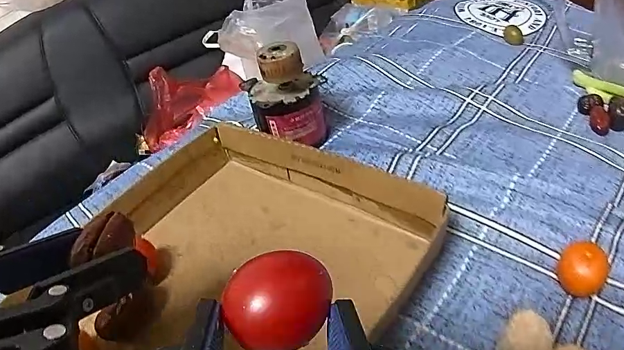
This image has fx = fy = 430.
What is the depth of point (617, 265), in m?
0.195
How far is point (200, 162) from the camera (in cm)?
34.6
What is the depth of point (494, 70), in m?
0.371
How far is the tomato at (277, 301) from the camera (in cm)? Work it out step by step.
Actual span ≈ 2.8 cm
Opposite edges: (255, 257), (300, 346)
Span in pixels = √((300 - 255)² + (346 - 257)²) = 100 px
Distance = focal length × actual span / span in pixels = 430 × 2.8 / 100 = 12.0 cm
